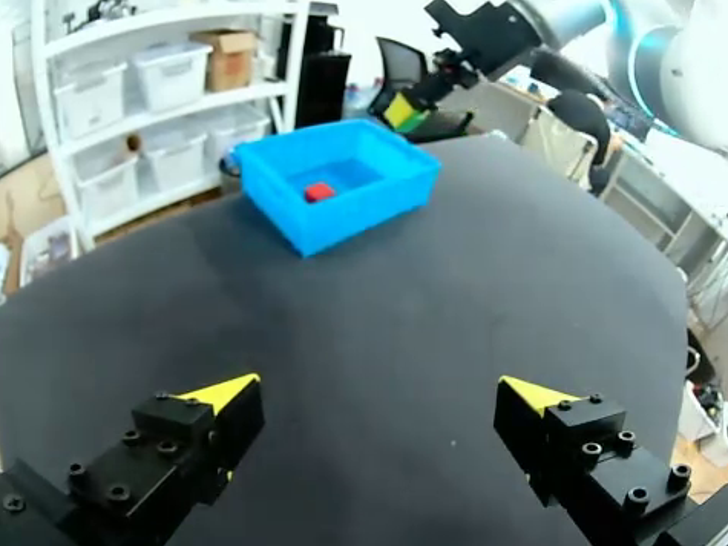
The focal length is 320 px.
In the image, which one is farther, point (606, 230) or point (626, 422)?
point (606, 230)

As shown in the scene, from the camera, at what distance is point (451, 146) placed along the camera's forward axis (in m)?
0.679

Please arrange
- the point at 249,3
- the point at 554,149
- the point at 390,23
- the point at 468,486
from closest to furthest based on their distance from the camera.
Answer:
the point at 468,486 → the point at 249,3 → the point at 554,149 → the point at 390,23

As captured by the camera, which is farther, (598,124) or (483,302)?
(598,124)

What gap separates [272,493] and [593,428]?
0.722 feet

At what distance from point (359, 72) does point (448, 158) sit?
76.26 inches

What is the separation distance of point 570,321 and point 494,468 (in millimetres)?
234

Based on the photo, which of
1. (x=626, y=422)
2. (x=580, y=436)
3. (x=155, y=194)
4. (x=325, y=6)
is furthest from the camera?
(x=325, y=6)

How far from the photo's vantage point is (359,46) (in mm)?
1980

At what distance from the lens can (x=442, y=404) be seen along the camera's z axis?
26.5 cm

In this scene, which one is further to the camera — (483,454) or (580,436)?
(483,454)

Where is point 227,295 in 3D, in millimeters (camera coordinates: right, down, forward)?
(-137, 23, 306)

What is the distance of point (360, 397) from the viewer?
0.259 m

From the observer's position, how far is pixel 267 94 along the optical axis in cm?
126.9

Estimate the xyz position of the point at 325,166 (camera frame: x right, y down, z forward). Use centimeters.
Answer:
(-6.2, -16.9, 49.5)

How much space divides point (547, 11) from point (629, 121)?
2877mm

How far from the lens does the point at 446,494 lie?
208 mm

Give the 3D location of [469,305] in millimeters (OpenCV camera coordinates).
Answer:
(119, 38, 350)

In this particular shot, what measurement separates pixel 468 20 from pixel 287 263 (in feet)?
1.045

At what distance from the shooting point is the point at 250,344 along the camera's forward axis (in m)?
0.276

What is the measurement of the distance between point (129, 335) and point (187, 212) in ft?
0.628

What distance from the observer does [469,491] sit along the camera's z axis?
21.1cm

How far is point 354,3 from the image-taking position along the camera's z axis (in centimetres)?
169.0
